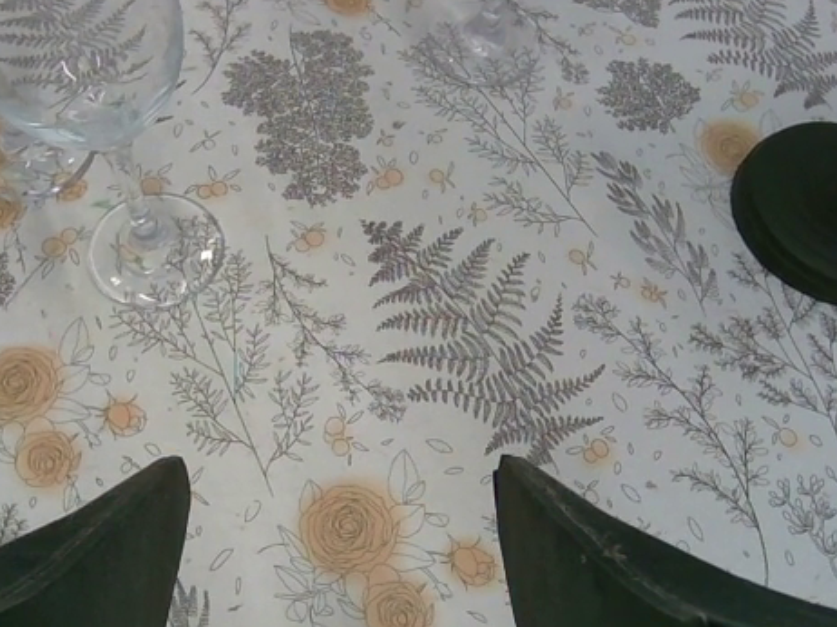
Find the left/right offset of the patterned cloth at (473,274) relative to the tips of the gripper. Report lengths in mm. Roughly 66mm right for the patterned cloth.
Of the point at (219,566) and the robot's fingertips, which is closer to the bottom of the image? The point at (219,566) is nearer the bottom of the image than the robot's fingertips.
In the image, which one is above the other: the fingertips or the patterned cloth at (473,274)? The patterned cloth at (473,274) appears above the fingertips in the image.
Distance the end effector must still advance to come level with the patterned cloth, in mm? Close to 201mm.
